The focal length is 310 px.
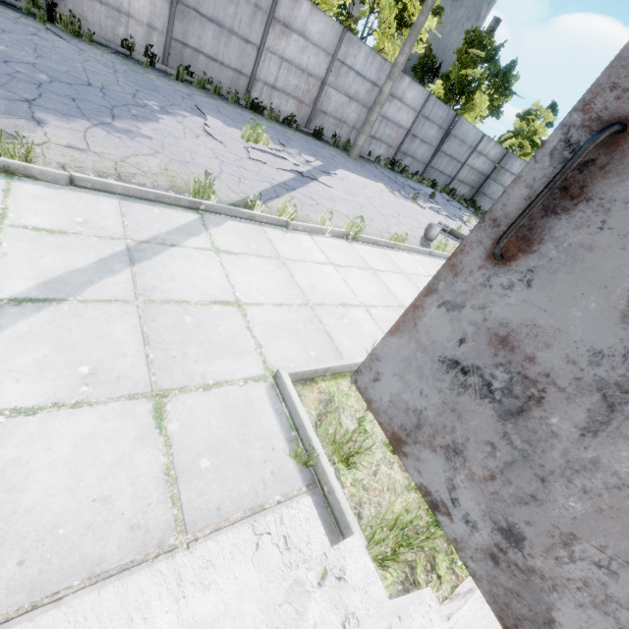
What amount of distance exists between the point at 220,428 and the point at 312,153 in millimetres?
10900

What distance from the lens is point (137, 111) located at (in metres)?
6.50

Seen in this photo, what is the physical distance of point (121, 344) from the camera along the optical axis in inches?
99.6

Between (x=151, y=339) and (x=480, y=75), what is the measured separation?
971 inches

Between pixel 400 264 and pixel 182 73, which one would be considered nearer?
pixel 400 264

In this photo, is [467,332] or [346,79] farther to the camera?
[346,79]

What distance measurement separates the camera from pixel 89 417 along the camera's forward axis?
80.9 inches

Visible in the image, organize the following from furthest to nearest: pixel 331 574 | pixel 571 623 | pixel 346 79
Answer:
1. pixel 346 79
2. pixel 331 574
3. pixel 571 623

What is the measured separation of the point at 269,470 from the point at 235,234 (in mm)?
3369

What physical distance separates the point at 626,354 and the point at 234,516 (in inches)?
84.2

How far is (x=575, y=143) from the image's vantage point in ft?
2.92

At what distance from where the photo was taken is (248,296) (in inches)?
145

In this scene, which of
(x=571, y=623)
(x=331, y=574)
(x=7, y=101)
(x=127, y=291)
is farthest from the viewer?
(x=7, y=101)

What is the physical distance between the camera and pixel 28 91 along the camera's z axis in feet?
16.4

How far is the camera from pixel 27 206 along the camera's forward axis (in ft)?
10.4

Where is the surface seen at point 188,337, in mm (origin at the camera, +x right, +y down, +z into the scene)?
(-1154, 211, 2873)

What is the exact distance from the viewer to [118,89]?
6965 millimetres

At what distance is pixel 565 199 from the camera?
0.91 m

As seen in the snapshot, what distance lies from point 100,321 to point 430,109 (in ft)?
63.0

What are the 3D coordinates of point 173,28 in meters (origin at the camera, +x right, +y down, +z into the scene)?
(-4.43, -8.97, 9.88)

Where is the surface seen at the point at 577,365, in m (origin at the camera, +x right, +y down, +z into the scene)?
(0.74, 0.14, 0.89)

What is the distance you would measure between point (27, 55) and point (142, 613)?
922 centimetres

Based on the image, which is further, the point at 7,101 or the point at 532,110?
the point at 532,110
